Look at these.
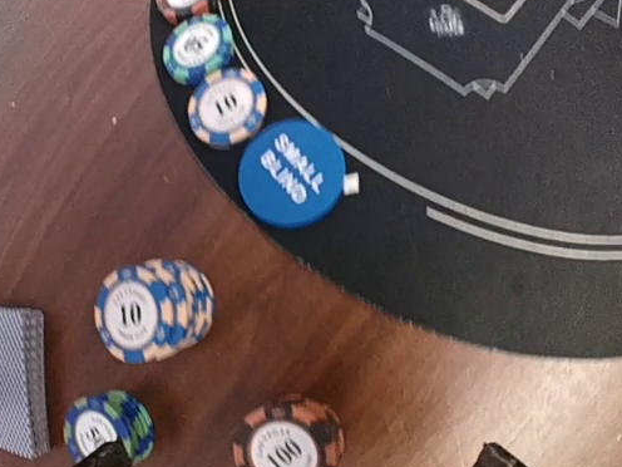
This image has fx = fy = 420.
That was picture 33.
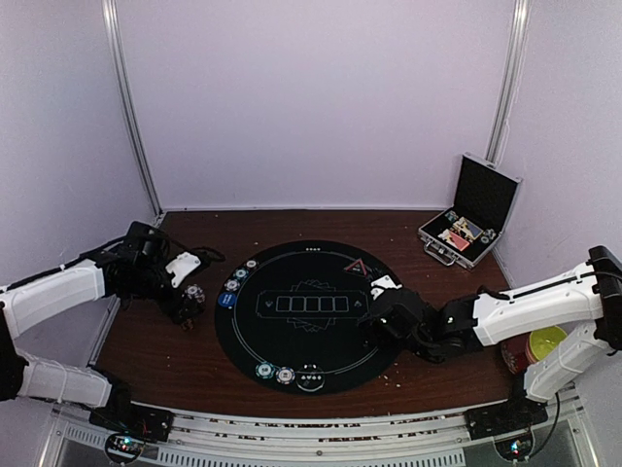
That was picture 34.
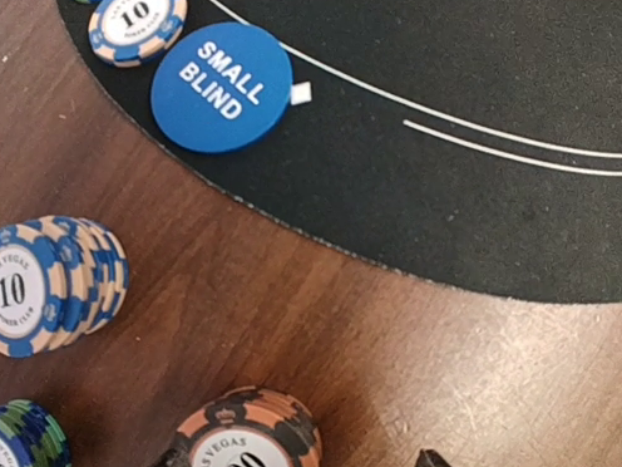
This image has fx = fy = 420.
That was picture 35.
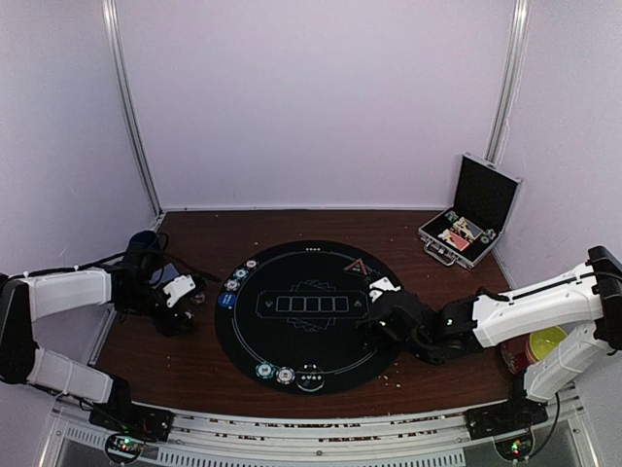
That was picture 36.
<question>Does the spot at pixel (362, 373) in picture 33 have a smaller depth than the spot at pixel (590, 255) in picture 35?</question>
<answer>No</answer>
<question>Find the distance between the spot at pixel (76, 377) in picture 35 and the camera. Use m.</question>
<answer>0.129 m</answer>
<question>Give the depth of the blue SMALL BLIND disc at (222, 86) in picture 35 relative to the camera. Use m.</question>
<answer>0.132 m</answer>
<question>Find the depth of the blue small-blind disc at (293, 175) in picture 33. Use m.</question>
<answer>0.185 m</answer>
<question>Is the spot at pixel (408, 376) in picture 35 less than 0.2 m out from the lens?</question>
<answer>Yes</answer>
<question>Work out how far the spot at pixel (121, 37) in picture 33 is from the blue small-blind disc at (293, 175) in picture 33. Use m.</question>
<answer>0.157 m</answer>
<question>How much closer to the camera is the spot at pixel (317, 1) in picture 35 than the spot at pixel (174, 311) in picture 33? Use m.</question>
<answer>0.024 m</answer>
